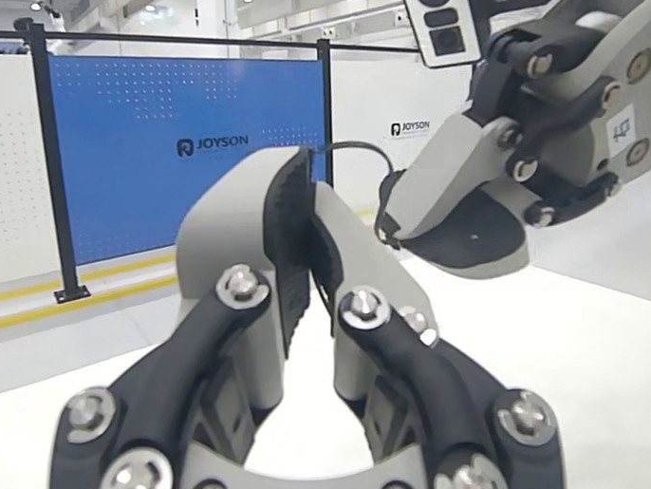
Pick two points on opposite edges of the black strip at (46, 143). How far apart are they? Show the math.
True size ≈ 112.6 cm
Opposite edges: (27, 31), (73, 299)
Size in pixels = √((73 − 27)² + (299 − 31)²) = 272 px
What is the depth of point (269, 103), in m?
2.420
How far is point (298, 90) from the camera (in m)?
2.504
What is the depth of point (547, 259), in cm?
224.8
